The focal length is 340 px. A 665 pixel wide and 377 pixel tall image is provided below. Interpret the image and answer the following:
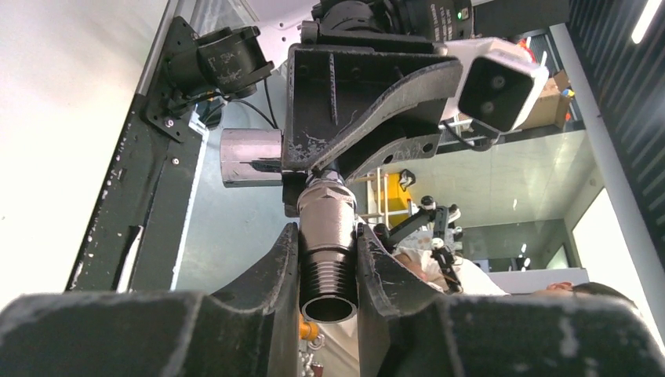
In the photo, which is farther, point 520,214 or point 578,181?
point 520,214

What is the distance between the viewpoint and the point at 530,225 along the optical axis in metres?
4.385

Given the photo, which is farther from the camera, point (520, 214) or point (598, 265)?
point (520, 214)

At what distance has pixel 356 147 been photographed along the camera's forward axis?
0.655 ft

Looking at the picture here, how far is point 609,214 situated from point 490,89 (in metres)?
4.120

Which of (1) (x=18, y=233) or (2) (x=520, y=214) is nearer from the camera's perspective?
(1) (x=18, y=233)

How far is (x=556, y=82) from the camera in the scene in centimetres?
348.7

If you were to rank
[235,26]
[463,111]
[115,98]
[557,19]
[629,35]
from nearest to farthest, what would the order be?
[463,111], [115,98], [235,26], [557,19], [629,35]

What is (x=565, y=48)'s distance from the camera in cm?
382.7

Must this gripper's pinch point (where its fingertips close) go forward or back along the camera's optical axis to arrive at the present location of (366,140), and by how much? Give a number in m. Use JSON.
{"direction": "forward", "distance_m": 0.056}

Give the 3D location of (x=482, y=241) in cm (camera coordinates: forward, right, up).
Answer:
(456.4, 201.7, -70.2)

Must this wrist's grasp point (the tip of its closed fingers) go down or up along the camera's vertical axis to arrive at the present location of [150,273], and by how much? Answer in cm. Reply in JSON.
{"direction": "down", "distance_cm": 8.7}

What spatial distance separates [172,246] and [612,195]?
406.2 centimetres

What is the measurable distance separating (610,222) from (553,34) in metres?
2.243

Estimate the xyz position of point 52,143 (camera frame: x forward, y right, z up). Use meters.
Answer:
(0.339, -0.286, 0.047)

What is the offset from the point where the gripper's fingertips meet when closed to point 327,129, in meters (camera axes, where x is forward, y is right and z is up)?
(0.013, -0.002, 0.046)

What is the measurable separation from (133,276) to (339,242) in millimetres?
370

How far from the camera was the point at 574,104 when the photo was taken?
143.53 inches

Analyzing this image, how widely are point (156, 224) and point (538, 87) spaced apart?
1.437ft

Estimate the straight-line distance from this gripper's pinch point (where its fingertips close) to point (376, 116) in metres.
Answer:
0.065

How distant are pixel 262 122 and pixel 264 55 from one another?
28.4cm

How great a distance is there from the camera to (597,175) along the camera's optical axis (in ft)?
11.779

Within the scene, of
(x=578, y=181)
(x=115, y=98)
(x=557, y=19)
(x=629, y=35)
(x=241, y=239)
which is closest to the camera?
(x=115, y=98)

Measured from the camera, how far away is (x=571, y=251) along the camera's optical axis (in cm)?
407.3

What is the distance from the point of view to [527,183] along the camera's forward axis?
407.9 centimetres

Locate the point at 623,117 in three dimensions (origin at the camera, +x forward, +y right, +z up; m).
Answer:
(3.211, 2.780, 0.696)

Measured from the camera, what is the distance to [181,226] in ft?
1.555
